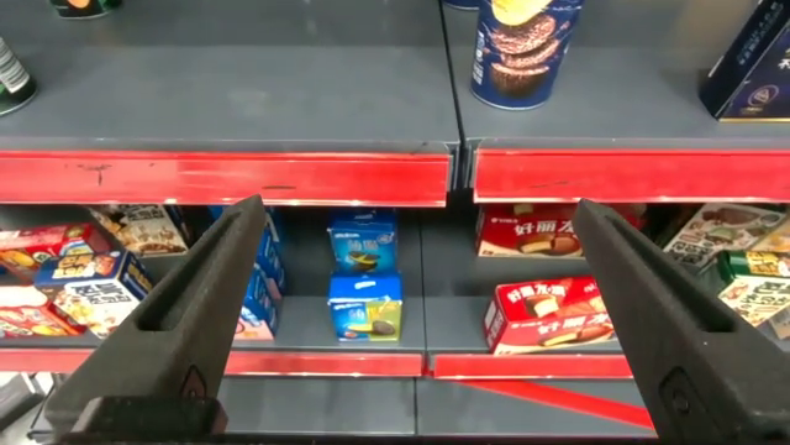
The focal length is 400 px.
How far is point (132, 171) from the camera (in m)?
0.311
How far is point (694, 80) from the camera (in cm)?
35.0
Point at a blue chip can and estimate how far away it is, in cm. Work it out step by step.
Location: (525, 26)
Opposite edges: (475, 46), (562, 56)
Apparent span = sqrt((562 - 475)**2 + (56 - 46)**2) = 88 px
Actual span ~ 6.5 cm
Distance from the camera = focal length * actual span / apparent span = 400 * 6.5 / 88 = 29.5 cm
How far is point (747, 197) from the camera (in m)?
0.317
